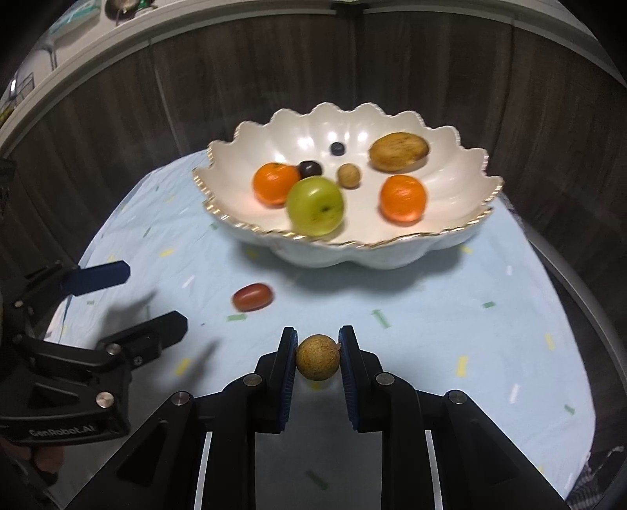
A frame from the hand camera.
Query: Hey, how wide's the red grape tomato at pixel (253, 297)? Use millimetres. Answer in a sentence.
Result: The red grape tomato at pixel (253, 297) has a width of 19 mm.
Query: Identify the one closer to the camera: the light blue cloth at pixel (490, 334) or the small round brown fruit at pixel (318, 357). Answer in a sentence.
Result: In the comparison between the light blue cloth at pixel (490, 334) and the small round brown fruit at pixel (318, 357), the closer to the camera is the small round brown fruit.
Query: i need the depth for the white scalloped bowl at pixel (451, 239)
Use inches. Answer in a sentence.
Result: The estimated depth of the white scalloped bowl at pixel (451, 239) from the camera is 5.4 in.
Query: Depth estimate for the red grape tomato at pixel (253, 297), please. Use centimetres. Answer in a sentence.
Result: The red grape tomato at pixel (253, 297) sits 16.6 cm from the camera.
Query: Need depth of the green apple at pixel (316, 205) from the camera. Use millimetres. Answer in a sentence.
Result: From the viewpoint of this photo, the green apple at pixel (316, 205) is 175 mm away.
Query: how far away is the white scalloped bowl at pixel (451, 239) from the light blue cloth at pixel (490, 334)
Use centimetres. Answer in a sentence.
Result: The straight-line distance between the light blue cloth at pixel (490, 334) and the white scalloped bowl at pixel (451, 239) is 7.7 cm.
